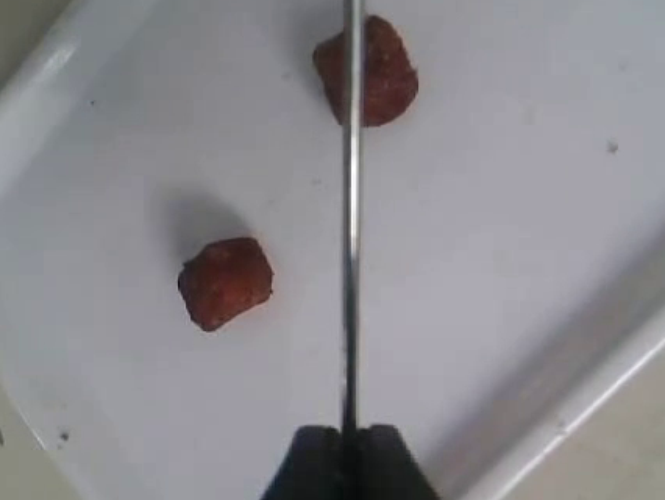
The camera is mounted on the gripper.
### Estimate the camera's range to the spot at pixel 255,455. (in cm) Leave out the unit.
21.7

### Determine whether the tray @ 656,302 is located at a distance greater than 7.4 cm from the camera. True or false?
True

### Which one is closer to the lens, the spot at pixel 506,35 or the spot at pixel 55,296, in this image?
spot at pixel 506,35

### Figure out whether the spot at pixel 39,46 or the spot at pixel 395,161 is nearer the camera.
spot at pixel 395,161

### Distance of the spot at pixel 191,485 from camera < 10 cm? True or false?
False

### What's the distance from my viewpoint to the spot at pixel 214,2? (in cm) Leave out the unit.
23.8

